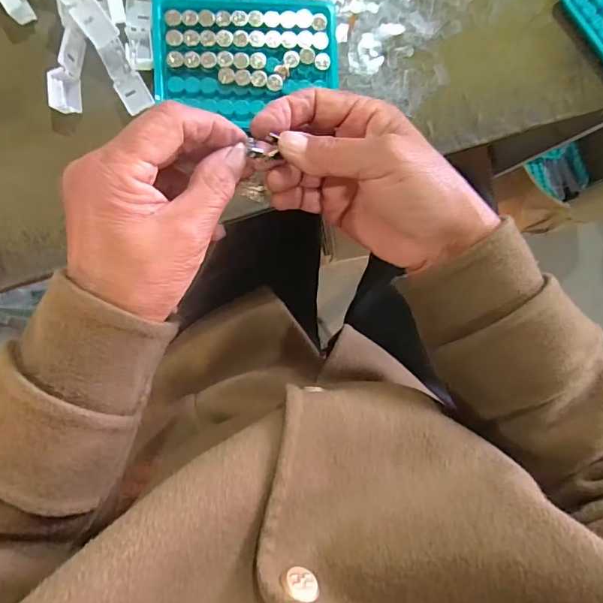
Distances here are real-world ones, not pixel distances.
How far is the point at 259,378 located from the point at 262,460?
0.173 metres

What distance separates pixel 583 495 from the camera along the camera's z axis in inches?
9.96

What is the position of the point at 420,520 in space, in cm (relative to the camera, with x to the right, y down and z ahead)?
(5.1, 9.4, 19.5)

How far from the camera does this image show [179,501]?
188 mm

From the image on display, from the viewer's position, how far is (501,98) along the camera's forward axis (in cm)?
35.3

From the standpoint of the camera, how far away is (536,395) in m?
0.253

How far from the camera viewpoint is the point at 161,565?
173 mm

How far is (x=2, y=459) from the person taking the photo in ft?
0.681

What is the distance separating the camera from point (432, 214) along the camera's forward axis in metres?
0.237

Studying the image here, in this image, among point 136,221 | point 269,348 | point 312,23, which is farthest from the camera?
point 269,348

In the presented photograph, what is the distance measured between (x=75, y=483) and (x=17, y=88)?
0.267m

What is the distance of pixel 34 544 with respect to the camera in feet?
0.759

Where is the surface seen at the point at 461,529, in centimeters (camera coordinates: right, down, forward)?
(6.5, 9.3, 18.5)

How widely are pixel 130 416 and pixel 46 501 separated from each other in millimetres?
51

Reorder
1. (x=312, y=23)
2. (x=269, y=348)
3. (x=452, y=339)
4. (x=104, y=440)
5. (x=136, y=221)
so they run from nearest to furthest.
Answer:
(x=136, y=221) < (x=104, y=440) < (x=452, y=339) < (x=312, y=23) < (x=269, y=348)

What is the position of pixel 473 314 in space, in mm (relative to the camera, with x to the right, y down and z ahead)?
(98, 7, 256)

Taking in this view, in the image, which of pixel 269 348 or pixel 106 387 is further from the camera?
pixel 269 348

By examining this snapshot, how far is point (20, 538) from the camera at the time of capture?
0.226 meters

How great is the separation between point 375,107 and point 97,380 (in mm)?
201

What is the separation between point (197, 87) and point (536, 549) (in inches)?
12.96

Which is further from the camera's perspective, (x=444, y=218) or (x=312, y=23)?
(x=312, y=23)

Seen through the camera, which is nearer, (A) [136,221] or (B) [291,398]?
(A) [136,221]

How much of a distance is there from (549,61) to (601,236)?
2.881 feet
